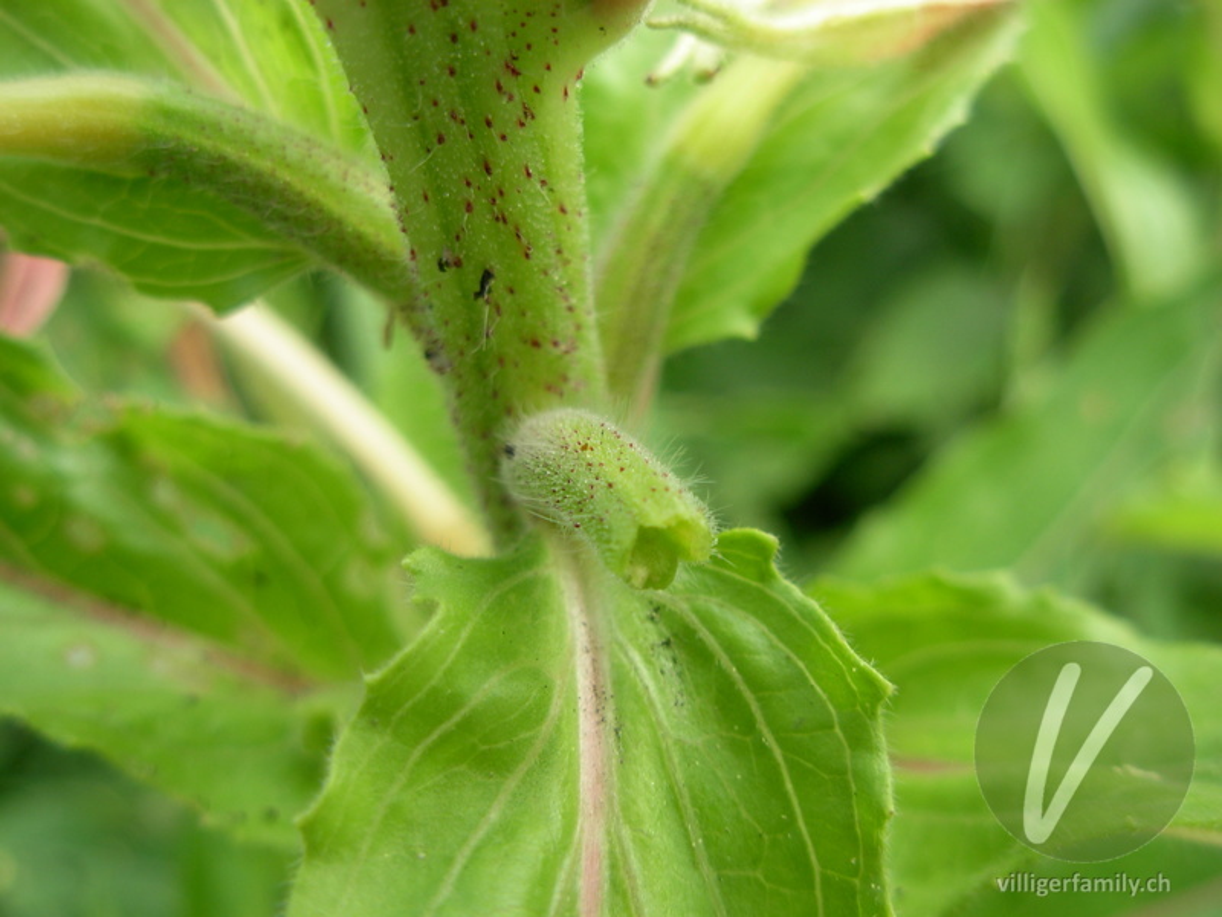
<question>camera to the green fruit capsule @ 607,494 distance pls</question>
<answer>Approximately 87mm</answer>
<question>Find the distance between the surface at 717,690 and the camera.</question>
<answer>Approximately 94mm</answer>
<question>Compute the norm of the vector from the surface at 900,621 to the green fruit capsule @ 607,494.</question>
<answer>Approximately 41mm</answer>
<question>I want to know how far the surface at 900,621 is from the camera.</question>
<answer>Approximately 121mm</answer>
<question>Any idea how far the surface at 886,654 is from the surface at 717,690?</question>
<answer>Approximately 30mm</answer>
